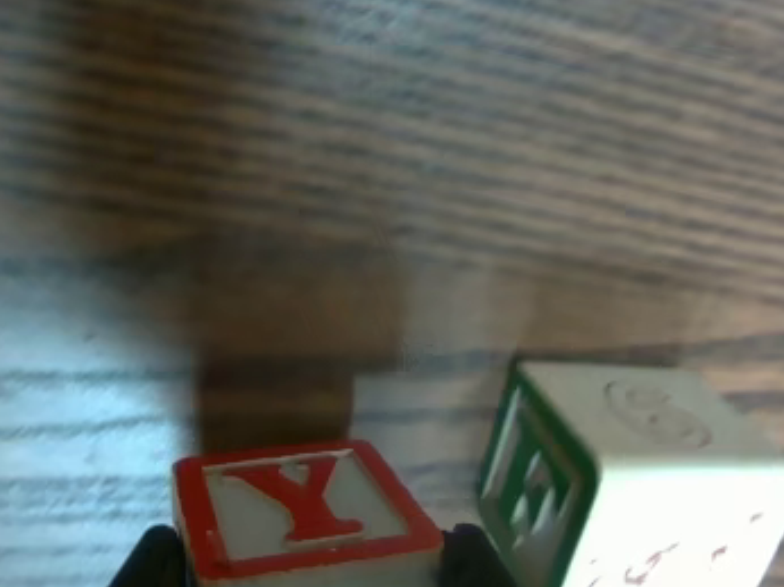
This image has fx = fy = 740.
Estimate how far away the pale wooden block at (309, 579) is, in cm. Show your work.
Real size ≈ 2.8 cm
Edges: (195, 581), (435, 577)
Apparent size = √((435 - 195)² + (581 - 577)²) = 240 px
Depth = focal length · real size / apparent size = 740 · 2.8 / 240 = 8.6 cm
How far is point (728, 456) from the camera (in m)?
0.10
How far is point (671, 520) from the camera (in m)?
0.10
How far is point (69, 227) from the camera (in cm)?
9.9
